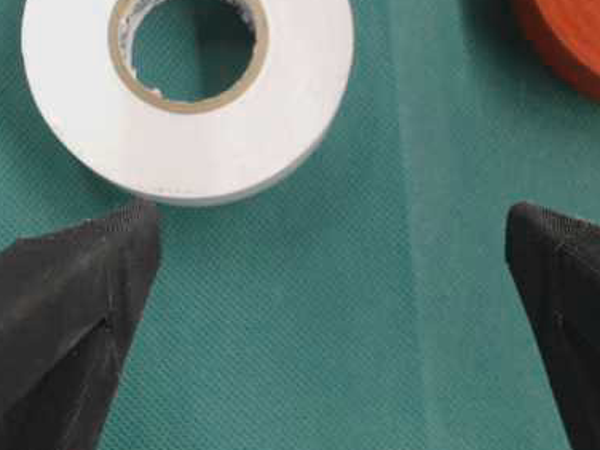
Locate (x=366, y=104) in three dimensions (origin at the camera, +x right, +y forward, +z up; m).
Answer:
(0.016, 0.250, 0.030)

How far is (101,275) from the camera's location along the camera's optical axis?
138 mm

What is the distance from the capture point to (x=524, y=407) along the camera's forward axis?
24.5cm

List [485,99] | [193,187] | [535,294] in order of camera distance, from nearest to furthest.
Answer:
[535,294] < [193,187] < [485,99]

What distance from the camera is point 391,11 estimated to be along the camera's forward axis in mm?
252

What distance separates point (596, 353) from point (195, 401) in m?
0.125

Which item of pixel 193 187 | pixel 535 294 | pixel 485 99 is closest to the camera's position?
pixel 535 294

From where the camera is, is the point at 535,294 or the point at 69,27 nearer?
the point at 535,294

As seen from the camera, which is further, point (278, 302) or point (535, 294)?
point (278, 302)

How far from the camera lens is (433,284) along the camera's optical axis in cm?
24.6

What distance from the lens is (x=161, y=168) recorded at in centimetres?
22.8

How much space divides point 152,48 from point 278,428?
0.097 metres

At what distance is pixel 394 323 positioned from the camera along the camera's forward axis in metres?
0.245

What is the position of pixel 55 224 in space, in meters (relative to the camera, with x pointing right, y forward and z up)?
(-0.059, 0.244, 0.000)

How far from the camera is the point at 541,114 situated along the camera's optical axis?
25.1 centimetres

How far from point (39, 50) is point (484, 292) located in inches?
4.70

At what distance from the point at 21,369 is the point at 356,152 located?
0.147 meters

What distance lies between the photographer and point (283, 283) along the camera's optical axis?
0.245 m

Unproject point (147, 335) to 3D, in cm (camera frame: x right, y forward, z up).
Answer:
(-3.6, 24.3, -2.6)

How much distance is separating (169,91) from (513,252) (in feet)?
0.368

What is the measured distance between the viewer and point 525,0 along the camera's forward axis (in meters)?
0.241
